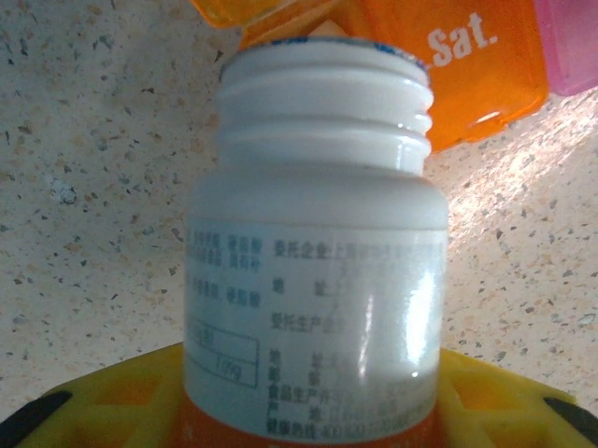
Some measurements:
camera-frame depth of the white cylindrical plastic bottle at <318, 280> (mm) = 48
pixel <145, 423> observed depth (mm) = 56
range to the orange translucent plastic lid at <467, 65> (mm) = 73
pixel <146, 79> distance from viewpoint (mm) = 97
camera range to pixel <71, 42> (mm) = 95
